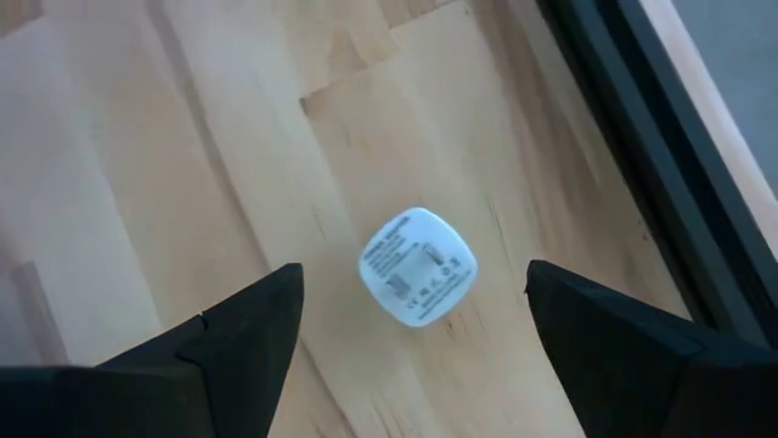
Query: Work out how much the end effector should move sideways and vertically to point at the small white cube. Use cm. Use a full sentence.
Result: In the wrist camera view, aligning the jaws with the small white cube takes a move of 0.2 cm left and 0.2 cm up.
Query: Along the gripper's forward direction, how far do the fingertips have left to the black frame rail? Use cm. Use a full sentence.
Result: The forward offset of the black frame rail from the gripper's fingertips along the tool axis is 2.8 cm.
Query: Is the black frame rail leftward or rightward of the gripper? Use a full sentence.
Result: Relative to the end effector, the black frame rail falls on the right.
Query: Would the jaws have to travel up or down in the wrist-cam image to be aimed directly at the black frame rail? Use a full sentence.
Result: As shown by the wrist cam, the gripper reaches the black frame rail in aim by moving up.
